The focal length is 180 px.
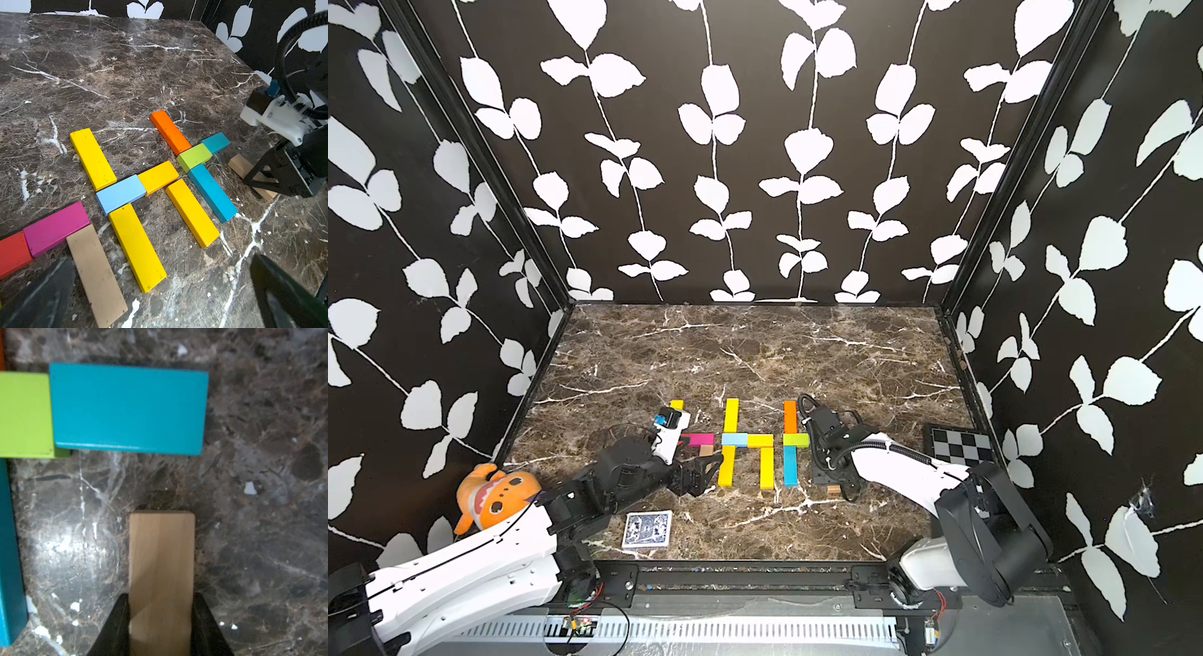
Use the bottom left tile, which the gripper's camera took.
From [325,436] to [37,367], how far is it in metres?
0.138

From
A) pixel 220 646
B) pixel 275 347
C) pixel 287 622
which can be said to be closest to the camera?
pixel 220 646

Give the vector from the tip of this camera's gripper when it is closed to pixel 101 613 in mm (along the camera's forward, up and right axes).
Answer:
(12, -14, -34)

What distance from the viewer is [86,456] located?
9.0 centimetres

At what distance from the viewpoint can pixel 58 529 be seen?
9.6 cm

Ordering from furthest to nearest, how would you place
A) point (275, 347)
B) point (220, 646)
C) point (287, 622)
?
point (287, 622) → point (275, 347) → point (220, 646)

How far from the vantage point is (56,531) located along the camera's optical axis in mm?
96

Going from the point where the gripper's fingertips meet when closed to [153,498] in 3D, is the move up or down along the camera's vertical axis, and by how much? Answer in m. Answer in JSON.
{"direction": "up", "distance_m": 0.050}

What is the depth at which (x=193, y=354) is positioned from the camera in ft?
0.275

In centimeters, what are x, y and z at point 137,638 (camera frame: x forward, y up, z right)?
(8.2, -6.2, -1.2)

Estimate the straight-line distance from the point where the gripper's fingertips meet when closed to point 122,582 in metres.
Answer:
0.024

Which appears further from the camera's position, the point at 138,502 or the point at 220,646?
the point at 138,502

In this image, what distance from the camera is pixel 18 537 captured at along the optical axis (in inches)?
3.76

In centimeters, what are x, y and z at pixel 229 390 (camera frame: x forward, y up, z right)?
(8.7, 4.4, 3.0)

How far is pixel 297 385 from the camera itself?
0.088 meters

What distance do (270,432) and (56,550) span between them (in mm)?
124

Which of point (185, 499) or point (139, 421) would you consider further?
point (185, 499)

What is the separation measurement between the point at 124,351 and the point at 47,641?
15.5 cm

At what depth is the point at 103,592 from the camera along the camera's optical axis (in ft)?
0.339

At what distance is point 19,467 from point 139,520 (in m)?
0.065

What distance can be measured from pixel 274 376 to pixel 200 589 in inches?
4.24

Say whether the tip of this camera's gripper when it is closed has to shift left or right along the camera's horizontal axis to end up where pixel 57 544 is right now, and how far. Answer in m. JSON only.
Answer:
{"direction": "left", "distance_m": 0.055}

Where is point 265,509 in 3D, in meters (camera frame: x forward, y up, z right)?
(0.098, -0.009, 0.053)

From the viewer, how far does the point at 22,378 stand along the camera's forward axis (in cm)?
6.9

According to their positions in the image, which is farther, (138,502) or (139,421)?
(138,502)

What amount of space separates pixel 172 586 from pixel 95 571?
0.150 feet

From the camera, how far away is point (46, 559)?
0.099 metres
